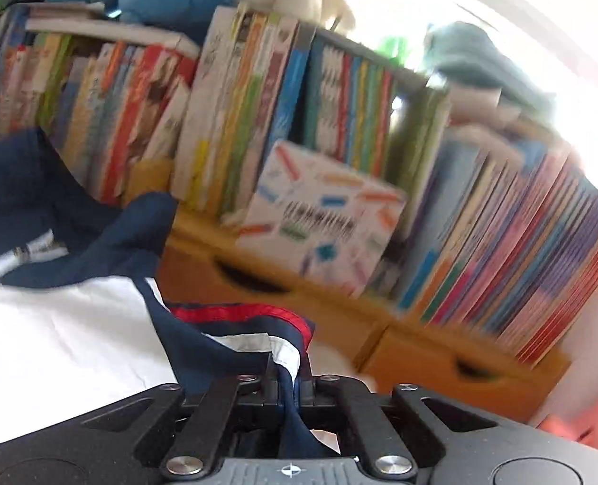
(1) If I'm looking through this camera, how far away is the surface at (153, 67)?
Solution: Around 24.7 cm
(2) What's the spatial distance between the surface at (158, 39) and the surface at (495, 252)?
Solution: Around 35.9 cm
(3) Estimate how far from the lens the surface at (256, 235) is.
Solution: Around 28.9 cm
(4) Please tell me the depth of the surface at (230, 192) as seen from the camera.
Solution: Around 33.8 cm
